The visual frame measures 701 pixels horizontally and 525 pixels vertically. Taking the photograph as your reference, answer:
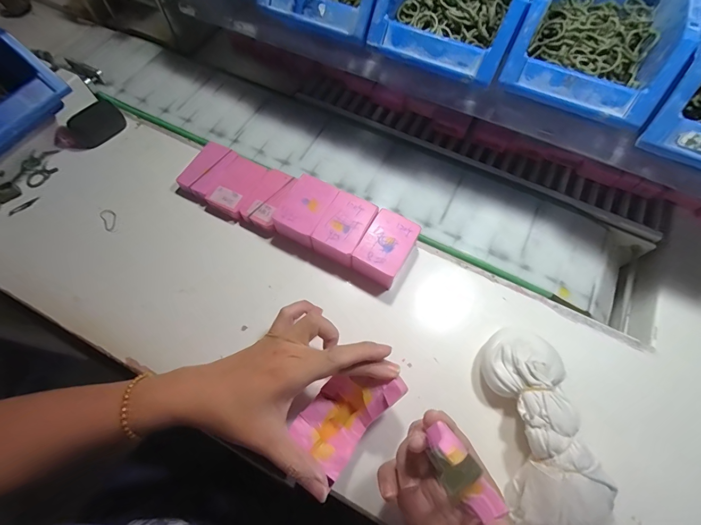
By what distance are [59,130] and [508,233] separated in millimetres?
585

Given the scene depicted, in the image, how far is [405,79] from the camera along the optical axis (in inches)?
14.00

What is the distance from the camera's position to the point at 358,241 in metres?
0.353

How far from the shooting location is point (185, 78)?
489 millimetres

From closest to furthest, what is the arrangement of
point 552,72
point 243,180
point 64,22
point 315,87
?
point 552,72 → point 243,180 → point 315,87 → point 64,22

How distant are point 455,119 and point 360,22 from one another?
18.5 centimetres

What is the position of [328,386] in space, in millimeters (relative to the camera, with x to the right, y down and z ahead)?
(-20, 113, 310)

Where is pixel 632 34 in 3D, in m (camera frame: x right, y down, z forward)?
(0.255, -0.207, 0.307)

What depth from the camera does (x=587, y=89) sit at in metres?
0.285

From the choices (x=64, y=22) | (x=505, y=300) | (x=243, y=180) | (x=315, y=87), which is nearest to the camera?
(x=505, y=300)

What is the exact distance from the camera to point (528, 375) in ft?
0.975

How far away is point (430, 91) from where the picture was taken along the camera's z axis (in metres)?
0.356

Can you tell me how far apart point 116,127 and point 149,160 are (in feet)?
0.205

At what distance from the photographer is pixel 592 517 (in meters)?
0.254

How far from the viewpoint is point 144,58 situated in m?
0.509

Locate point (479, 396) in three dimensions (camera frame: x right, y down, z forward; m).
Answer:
(0.124, 0.128, 0.326)

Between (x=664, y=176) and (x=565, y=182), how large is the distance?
12.5 centimetres

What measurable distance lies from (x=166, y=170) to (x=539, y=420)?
0.489 metres

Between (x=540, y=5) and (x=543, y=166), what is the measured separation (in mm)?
205

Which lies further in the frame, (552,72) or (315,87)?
(315,87)

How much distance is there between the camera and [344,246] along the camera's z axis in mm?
352

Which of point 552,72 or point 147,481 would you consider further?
point 147,481

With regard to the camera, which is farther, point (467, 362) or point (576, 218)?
point (576, 218)
